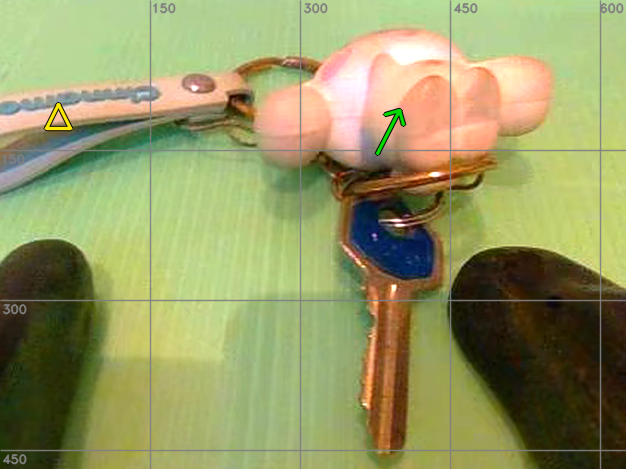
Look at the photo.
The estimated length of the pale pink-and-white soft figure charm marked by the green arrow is 5.3 cm.
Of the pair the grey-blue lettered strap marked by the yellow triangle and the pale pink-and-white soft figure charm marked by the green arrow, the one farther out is the grey-blue lettered strap.
